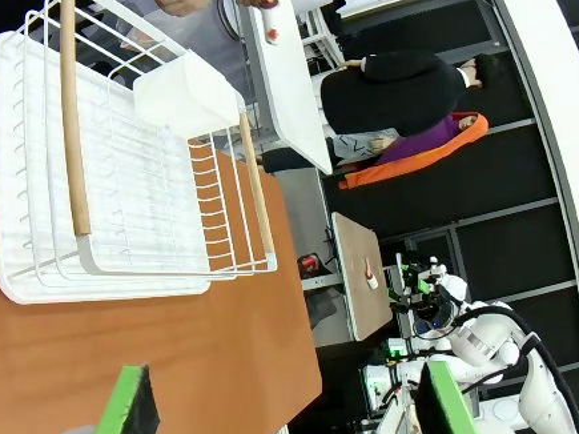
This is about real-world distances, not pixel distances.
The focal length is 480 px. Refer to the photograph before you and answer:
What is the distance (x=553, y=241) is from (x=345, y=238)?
10.382ft

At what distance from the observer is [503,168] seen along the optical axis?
175.84 inches

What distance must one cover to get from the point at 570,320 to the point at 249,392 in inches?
176.31

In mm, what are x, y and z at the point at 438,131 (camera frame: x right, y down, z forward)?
(966, -563, 3010)

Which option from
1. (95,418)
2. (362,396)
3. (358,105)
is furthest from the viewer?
(358,105)

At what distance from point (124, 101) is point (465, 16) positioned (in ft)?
16.273

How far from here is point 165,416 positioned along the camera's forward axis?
1.957 feet

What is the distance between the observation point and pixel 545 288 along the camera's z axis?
169.24 inches

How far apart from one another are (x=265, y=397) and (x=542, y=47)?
4.707 m

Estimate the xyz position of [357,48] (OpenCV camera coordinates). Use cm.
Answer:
(74.6, -185.1, 506.2)

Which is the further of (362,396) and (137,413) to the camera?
(362,396)

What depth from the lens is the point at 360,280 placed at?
2.230 meters

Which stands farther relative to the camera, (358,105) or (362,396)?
(358,105)

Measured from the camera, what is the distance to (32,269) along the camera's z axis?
1.416 ft

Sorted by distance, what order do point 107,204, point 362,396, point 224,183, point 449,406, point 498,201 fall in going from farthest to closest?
1. point 498,201
2. point 362,396
3. point 224,183
4. point 107,204
5. point 449,406

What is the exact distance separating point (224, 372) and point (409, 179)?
13.892ft

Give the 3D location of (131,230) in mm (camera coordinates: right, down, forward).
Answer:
(-216, 18, 635)

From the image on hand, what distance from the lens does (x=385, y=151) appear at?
3.168 metres

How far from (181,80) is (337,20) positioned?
14.572ft

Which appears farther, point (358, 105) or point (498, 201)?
point (498, 201)

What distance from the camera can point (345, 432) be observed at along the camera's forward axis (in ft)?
7.221

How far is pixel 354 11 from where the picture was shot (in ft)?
15.951

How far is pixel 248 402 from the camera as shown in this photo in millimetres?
819
